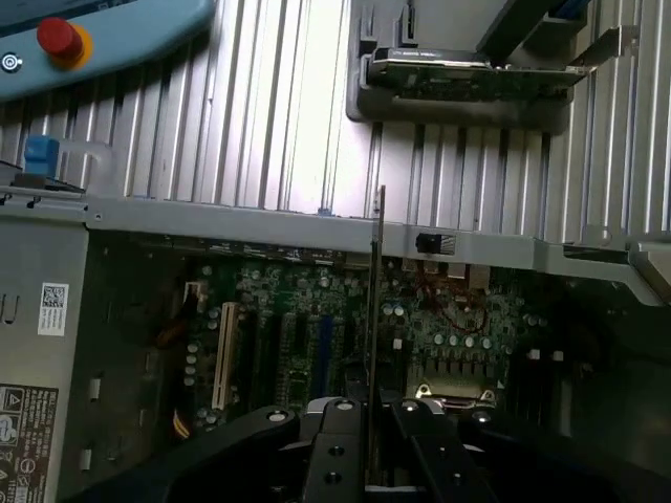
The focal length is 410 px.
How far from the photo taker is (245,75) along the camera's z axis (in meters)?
0.377

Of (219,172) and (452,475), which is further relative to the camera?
(219,172)

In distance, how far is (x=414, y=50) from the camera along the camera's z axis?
30.2 centimetres

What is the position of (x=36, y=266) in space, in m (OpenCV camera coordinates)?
(-0.148, 0.005, 0.202)

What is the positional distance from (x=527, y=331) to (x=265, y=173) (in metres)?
0.269

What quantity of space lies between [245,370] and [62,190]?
0.193m

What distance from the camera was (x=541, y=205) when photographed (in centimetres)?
37.7

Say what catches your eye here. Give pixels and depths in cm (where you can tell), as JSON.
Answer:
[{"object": "motherboard", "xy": [303, 325], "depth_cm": 34.8}, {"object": "ram", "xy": [375, 303]}, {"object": "case wall", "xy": [262, 222], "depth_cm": 20.2}]

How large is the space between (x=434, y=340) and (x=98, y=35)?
378mm

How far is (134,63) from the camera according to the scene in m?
0.345

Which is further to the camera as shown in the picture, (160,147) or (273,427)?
(160,147)

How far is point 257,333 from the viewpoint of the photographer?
0.346 meters

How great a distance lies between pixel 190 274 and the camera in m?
0.348

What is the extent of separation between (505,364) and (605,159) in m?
0.214

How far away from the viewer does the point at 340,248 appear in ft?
0.669

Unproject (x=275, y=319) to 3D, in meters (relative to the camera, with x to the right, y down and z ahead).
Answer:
(-0.050, 0.053, 0.348)

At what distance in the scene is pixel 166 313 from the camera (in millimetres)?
316
